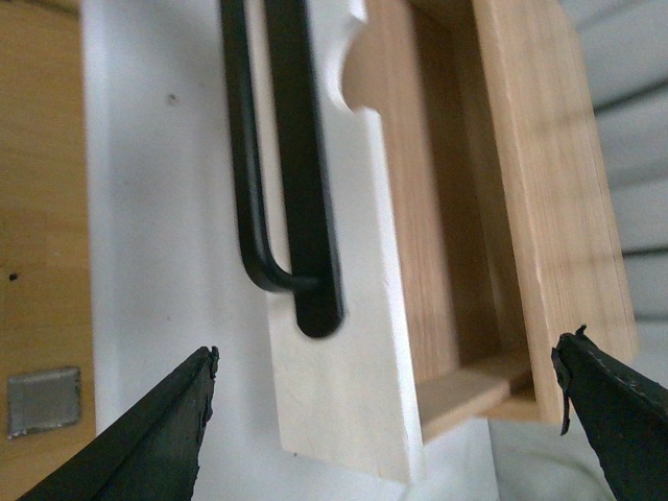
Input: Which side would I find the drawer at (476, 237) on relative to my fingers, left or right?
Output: right
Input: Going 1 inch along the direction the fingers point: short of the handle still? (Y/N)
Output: Y.
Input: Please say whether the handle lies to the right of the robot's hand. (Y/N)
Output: N.
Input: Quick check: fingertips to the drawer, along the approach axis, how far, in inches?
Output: 9.5
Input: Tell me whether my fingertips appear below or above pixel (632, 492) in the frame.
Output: Above.
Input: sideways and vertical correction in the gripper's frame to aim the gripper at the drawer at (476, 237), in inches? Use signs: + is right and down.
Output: (4.4, 3.8)
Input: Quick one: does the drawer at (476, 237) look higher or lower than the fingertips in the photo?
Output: Higher.
